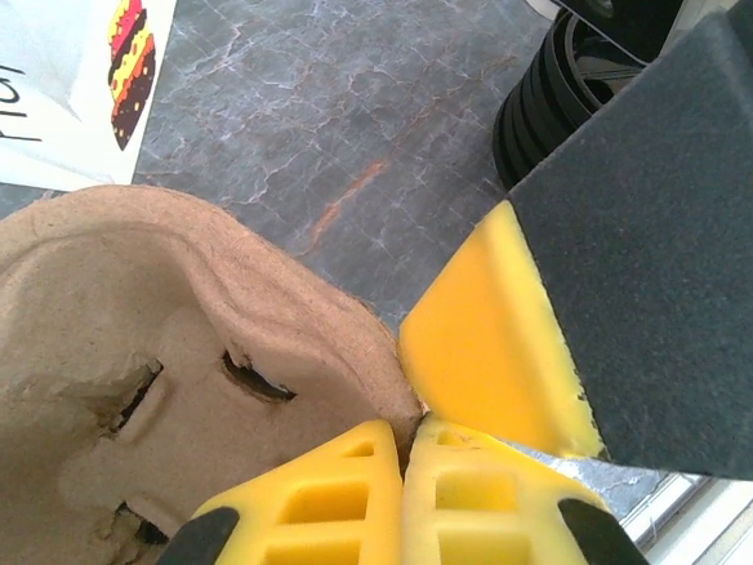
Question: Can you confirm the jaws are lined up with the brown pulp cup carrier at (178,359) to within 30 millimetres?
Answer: no

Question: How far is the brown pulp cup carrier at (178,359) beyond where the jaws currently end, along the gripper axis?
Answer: I'd say 3 centimetres.

